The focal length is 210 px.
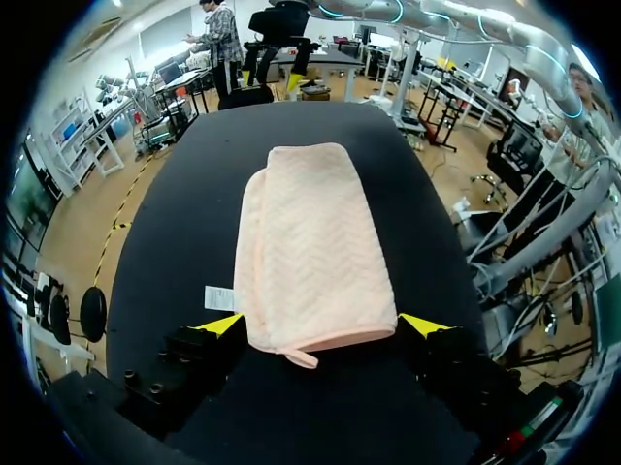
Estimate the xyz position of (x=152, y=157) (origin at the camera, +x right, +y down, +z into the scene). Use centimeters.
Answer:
(-183.8, -91.7, 159.0)

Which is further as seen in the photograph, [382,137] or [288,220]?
[382,137]

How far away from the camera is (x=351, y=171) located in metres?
0.332

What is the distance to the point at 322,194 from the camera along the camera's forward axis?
30.7 centimetres

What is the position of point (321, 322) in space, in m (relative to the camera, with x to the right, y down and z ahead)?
(0.003, 0.088, 0.209)

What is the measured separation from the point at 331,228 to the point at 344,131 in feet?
1.149

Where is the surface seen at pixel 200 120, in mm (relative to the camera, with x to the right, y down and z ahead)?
(-409, -414, 538)

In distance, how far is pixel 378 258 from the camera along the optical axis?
25.5cm

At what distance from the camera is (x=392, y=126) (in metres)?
0.536

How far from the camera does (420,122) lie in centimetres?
199.4

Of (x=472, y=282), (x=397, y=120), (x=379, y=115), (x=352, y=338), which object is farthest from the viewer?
(x=397, y=120)

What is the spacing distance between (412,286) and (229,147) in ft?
1.610

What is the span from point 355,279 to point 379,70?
437.1 cm

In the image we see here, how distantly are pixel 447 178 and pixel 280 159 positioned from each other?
1.805 metres

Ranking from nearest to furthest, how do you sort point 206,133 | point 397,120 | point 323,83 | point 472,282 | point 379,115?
point 472,282, point 206,133, point 379,115, point 397,120, point 323,83

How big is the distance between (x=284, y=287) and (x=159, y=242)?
257 mm

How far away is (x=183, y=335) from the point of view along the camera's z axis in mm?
68

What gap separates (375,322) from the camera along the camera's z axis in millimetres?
206

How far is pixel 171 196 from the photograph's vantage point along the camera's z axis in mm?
348

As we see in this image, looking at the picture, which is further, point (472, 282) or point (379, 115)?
point (379, 115)

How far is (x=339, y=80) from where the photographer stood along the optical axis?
108.09 inches

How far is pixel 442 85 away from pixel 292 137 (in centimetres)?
190.6

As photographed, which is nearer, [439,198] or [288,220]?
[288,220]
